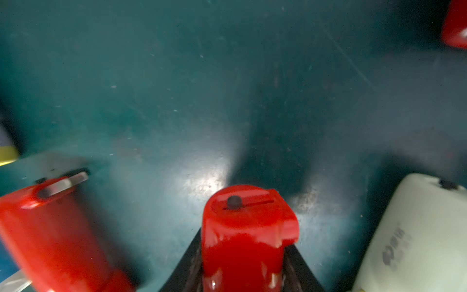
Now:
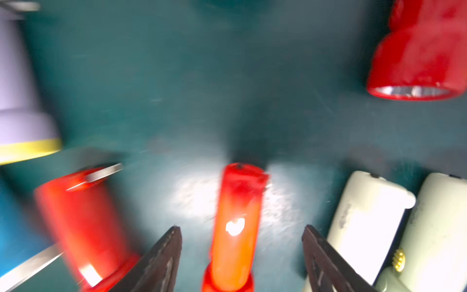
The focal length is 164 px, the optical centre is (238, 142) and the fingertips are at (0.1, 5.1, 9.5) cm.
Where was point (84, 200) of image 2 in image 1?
[42, 218]
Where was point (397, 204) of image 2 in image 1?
out of view
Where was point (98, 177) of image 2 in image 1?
[57, 189]
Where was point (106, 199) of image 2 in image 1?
[75, 212]
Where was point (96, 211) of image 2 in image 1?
[60, 229]
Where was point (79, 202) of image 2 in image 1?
[35, 221]
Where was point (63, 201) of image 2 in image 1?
[14, 222]
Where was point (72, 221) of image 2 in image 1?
[29, 244]
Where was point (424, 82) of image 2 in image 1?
out of view
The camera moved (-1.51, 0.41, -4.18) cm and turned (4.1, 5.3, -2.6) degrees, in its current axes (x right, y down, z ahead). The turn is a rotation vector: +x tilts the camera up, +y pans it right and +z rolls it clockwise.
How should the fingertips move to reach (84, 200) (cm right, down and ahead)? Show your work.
Same point in image 1: (42, 218)
Lens distortion: small
With the camera's turn undone = (42, 218) rotated by (-4.1, -5.3, 2.6) degrees = (-13, 233)
Parallax in x = -13 − 84 = -97 px
Pixels from centre = -13 − 238 = -251 px
Depth = (focal length × move right − pixels from centre × move ahead) / parallax = (164 × (-1.51) − (-251) × (-4.18)) / (-97) = (-247.64 − 1049.18) / (-97) = -1296.82 / (-97) = 13.4 cm
Right of the camera ≈ -12.7 cm
Down from the camera ≈ 4.4 cm
From the fingertips = (right, down, depth) − fingertips = (-12.7, 4.4, 13.4) − (0.1, 5.1, 9.5) = (-12.8, -0.7, 3.9) cm
Would closing now pinch that exact spot? no
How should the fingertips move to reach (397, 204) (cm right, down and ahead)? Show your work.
Same point in image 1: out of view, so can't triangulate
Estimated depth ≈ 10.9 cm
Right of the camera ≈ 10.6 cm
Down from the camera ≈ 3.8 cm
From the fingertips = (right, down, depth) − fingertips = (10.6, 3.8, 10.9) − (0.1, 5.1, 9.5) = (10.5, -1.3, 1.4) cm
Would closing now pinch that exact spot? no
